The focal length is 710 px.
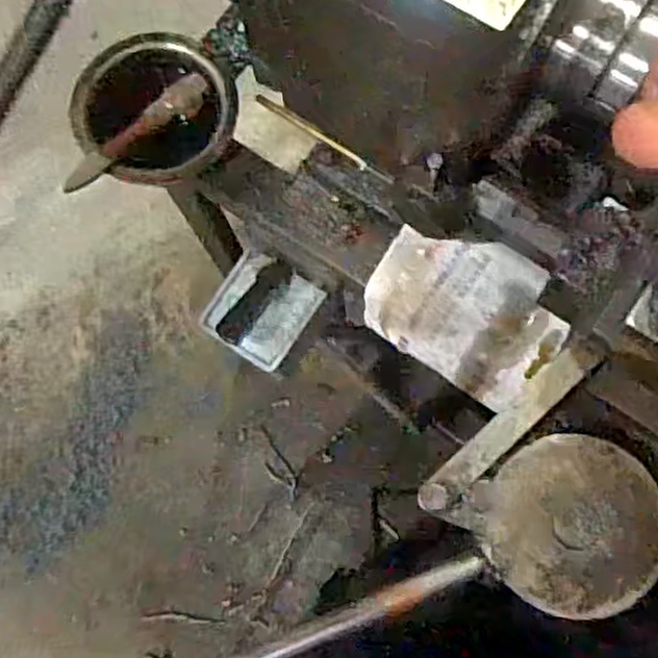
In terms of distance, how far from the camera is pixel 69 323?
4.609 ft

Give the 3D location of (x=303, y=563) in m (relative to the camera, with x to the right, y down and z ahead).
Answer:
(-0.046, 0.419, 1.254)

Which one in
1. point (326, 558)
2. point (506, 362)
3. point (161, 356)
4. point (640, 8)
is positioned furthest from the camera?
point (161, 356)

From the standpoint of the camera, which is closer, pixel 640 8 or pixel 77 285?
pixel 640 8

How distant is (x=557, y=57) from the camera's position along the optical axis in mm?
386

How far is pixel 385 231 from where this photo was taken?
0.61 metres

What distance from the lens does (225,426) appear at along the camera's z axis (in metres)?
1.33

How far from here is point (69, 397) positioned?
137.1 centimetres

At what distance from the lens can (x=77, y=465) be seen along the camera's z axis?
1.32 m

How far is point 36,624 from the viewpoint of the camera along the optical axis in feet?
4.11

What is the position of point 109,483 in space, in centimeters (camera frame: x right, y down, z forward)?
(-40.5, 28.6, 131.3)

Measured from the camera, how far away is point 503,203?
0.49 meters

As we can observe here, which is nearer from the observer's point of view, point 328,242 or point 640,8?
point 640,8

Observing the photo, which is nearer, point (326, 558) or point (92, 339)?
point (326, 558)

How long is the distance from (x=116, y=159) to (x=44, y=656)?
1.01m

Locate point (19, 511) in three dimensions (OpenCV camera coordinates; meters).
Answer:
(-0.565, 0.334, 1.297)

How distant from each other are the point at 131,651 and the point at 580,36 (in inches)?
48.01

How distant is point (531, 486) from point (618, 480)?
0.159 ft

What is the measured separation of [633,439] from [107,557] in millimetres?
1107

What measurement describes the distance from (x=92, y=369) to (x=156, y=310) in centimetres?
16.6

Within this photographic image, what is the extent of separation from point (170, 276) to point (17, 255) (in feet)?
0.99

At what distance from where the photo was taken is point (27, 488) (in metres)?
1.31

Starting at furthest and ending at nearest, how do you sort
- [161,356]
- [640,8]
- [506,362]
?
1. [161,356]
2. [506,362]
3. [640,8]
